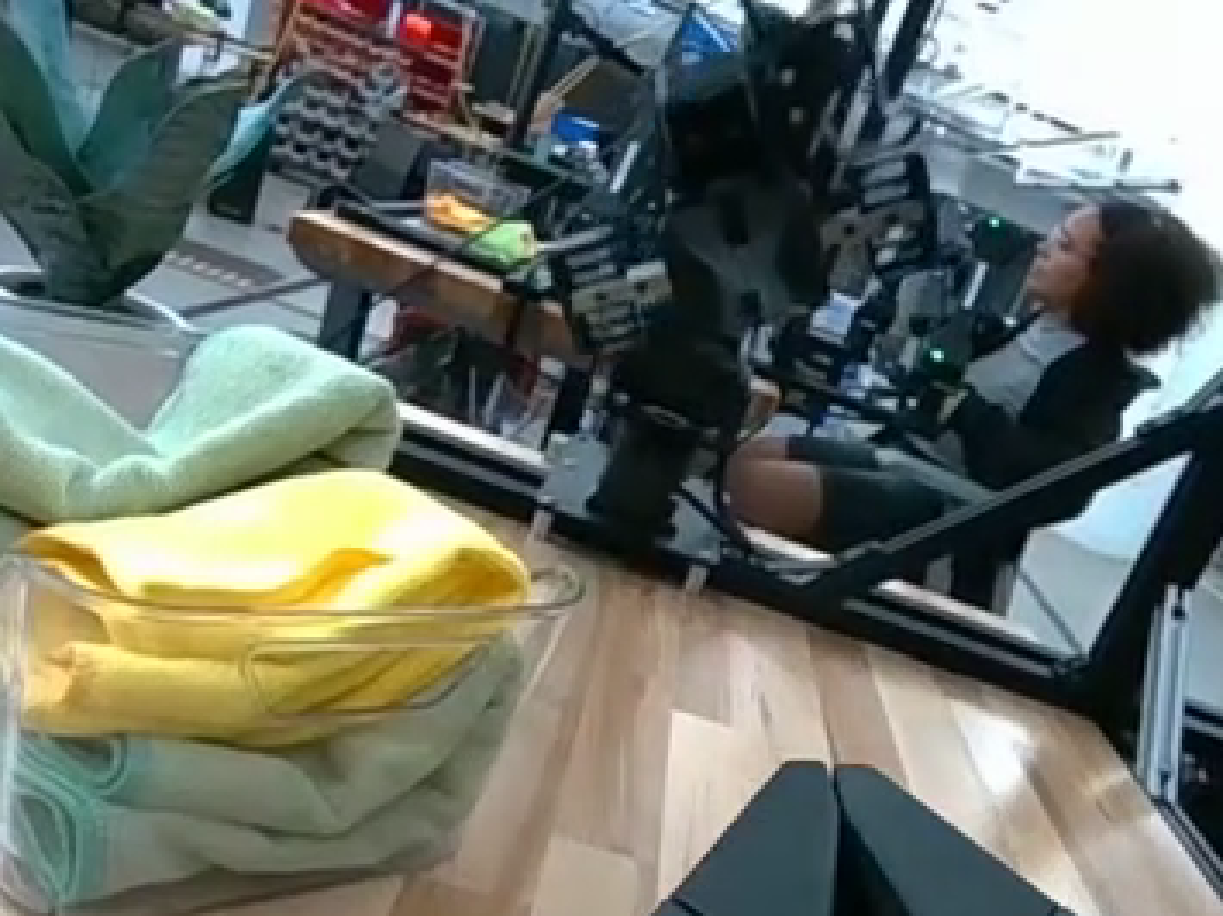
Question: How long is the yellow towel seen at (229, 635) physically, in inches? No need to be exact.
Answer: I make the yellow towel seen at (229, 635) about 6 in.

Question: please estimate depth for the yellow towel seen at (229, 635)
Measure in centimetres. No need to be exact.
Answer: About 31 cm from the camera.

